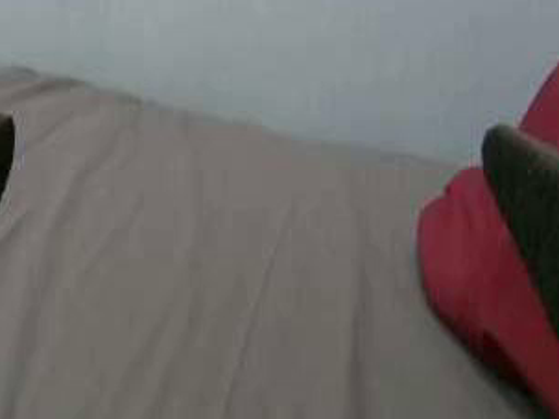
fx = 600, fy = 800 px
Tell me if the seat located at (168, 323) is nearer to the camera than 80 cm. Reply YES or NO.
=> YES
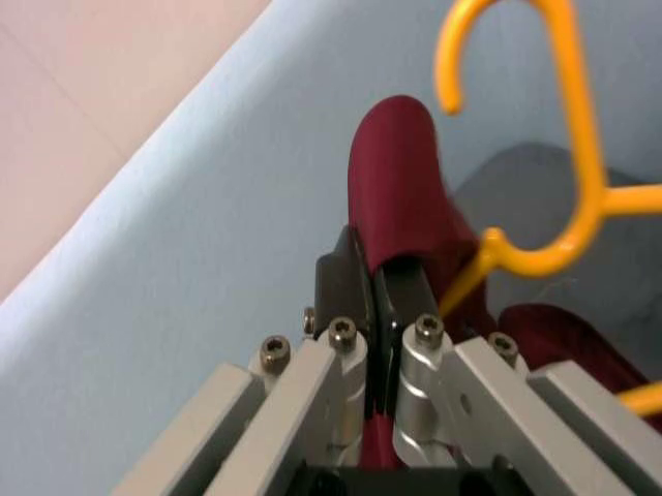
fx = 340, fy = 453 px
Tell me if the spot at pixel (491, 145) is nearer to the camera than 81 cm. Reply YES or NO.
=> YES
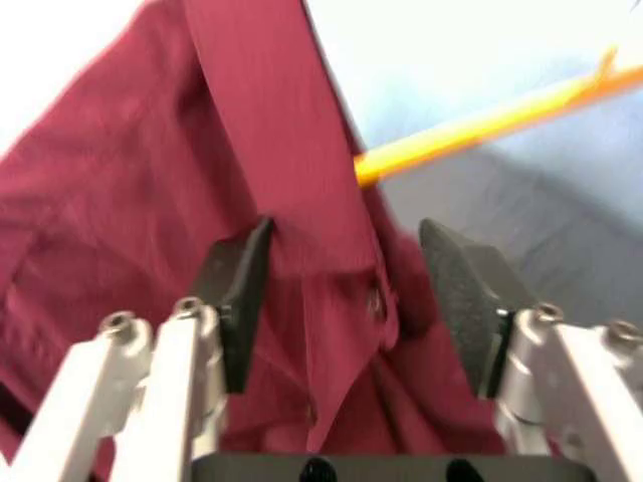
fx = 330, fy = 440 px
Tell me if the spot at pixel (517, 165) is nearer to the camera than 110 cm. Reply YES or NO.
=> YES
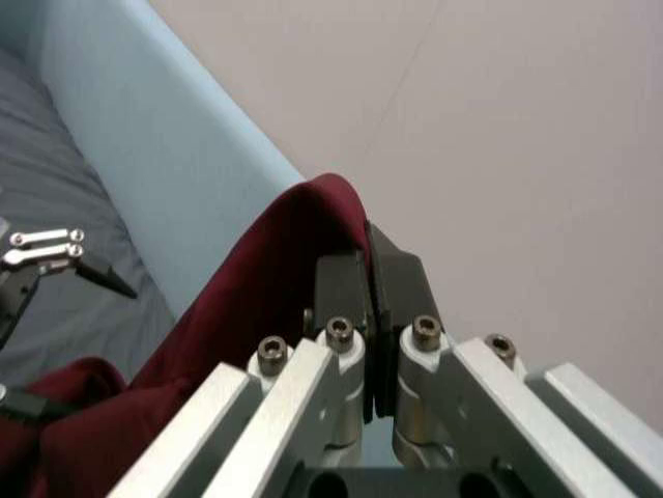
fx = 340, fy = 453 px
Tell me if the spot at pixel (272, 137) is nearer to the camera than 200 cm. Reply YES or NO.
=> YES
